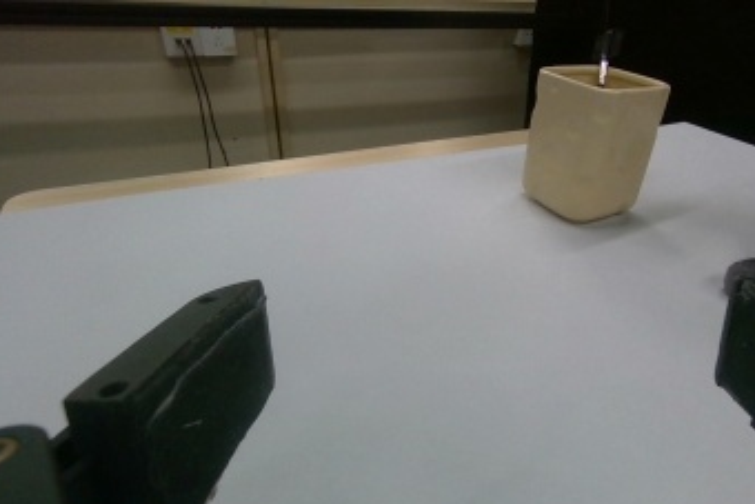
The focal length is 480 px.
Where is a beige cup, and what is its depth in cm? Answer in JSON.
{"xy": [591, 138], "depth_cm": 35.5}
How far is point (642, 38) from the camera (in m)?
1.106
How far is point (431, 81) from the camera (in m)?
1.664
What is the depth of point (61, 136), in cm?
118.9
